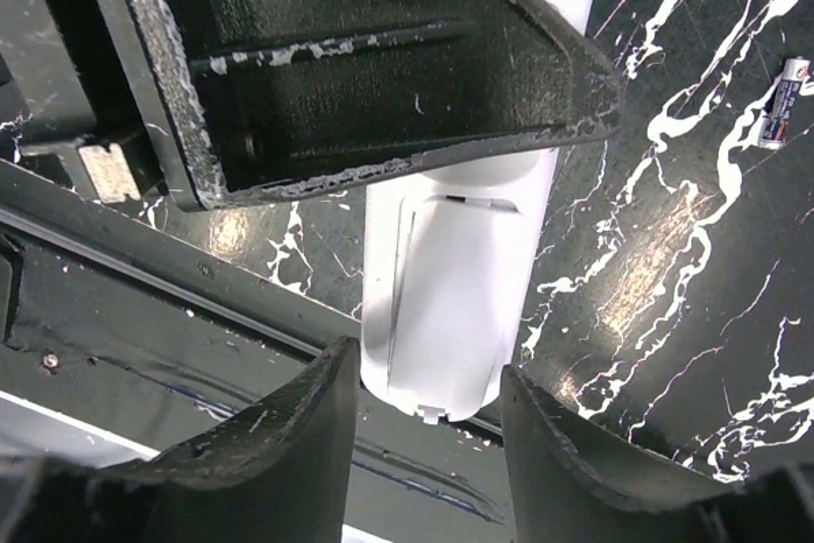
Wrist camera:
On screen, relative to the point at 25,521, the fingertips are higher.
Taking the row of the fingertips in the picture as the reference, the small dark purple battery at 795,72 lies above it.
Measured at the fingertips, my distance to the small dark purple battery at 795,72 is 24.6 cm.
